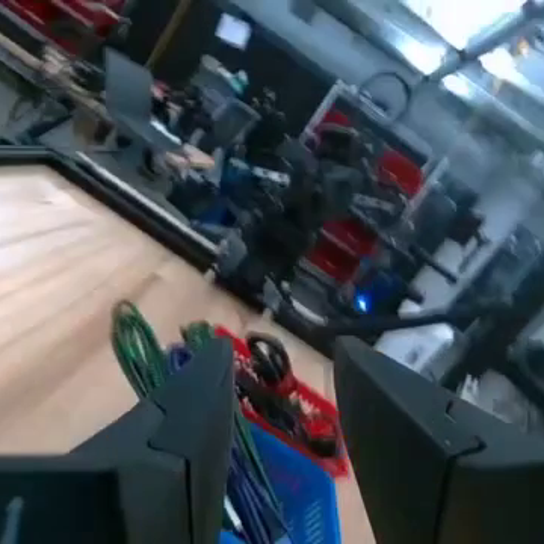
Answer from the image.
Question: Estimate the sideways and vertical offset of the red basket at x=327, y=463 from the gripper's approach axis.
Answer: 0.053 meters to the right / 0.204 meters down.

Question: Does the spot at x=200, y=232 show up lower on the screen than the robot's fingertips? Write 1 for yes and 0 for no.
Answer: 0.

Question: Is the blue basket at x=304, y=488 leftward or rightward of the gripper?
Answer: Right.

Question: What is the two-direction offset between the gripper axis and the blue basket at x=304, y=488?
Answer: 0.035 meters to the right / 0.216 meters down.

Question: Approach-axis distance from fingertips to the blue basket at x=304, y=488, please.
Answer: 0.190 meters.

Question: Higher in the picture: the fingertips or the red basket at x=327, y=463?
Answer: The fingertips.

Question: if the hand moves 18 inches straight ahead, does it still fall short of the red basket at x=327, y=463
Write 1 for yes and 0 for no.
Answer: 0

